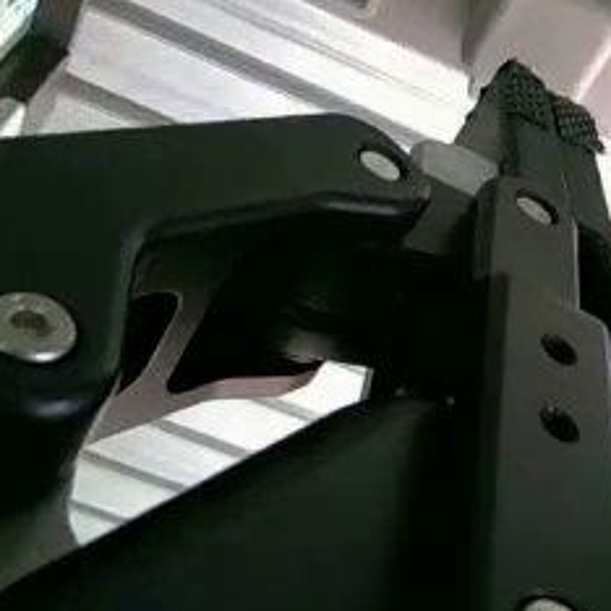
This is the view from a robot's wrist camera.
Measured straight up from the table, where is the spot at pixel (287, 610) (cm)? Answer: 31.4
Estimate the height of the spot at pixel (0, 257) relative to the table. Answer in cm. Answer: 29.4
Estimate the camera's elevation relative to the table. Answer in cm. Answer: 35.4
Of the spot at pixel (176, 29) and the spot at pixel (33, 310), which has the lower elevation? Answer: spot at pixel (176, 29)
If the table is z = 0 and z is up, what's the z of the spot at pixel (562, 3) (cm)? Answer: 14.6
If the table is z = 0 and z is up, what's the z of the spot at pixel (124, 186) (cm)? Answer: 27.9
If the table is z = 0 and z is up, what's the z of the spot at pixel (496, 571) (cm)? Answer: 31.2
